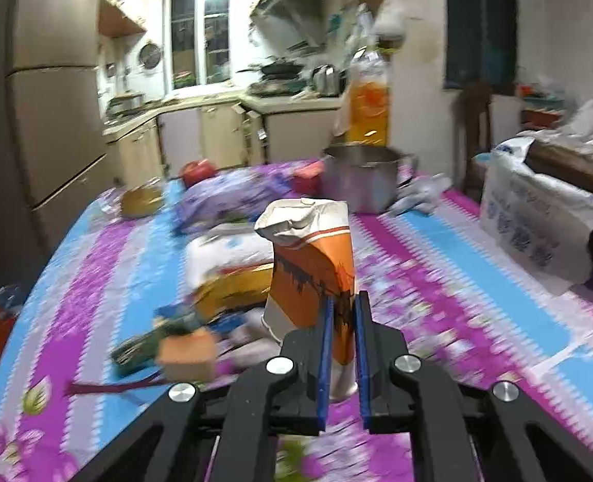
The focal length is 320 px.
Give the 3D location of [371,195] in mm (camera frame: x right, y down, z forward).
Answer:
(115, -71, 475)

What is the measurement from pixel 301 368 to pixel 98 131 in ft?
4.043

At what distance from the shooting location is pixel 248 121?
70.41 inches

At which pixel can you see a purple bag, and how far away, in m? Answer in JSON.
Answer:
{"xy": [234, 196], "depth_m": 0.477}

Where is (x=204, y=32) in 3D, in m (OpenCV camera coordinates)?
(-1.095, -2.207, 2.776)

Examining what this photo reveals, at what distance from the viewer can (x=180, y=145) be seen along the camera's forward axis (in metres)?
2.787

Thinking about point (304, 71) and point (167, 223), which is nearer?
point (167, 223)

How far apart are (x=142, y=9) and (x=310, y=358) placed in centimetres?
332.4

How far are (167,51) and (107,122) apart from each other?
1.133 meters

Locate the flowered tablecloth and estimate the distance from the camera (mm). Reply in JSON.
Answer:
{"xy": [471, 294], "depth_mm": 307}

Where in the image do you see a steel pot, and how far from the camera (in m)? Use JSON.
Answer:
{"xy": [363, 176], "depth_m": 0.459}

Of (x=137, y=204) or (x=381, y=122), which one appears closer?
(x=137, y=204)

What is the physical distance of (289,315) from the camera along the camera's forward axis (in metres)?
0.153

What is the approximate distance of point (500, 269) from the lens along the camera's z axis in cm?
33.8

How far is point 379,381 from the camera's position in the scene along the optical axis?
0.072 m

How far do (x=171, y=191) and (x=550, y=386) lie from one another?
2.280ft

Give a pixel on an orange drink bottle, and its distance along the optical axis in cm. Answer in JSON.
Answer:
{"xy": [368, 105], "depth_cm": 56.8}

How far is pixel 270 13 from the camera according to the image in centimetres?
211.3

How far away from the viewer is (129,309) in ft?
1.064

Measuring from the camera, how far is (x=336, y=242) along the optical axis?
120 mm

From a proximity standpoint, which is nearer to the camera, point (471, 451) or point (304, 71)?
point (471, 451)
